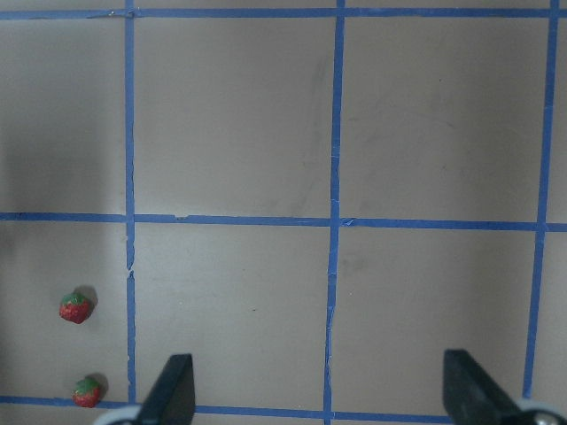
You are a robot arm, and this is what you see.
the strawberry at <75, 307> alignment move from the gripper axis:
25.8 cm left, 8.4 cm down
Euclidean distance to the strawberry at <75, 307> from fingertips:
40.8 cm
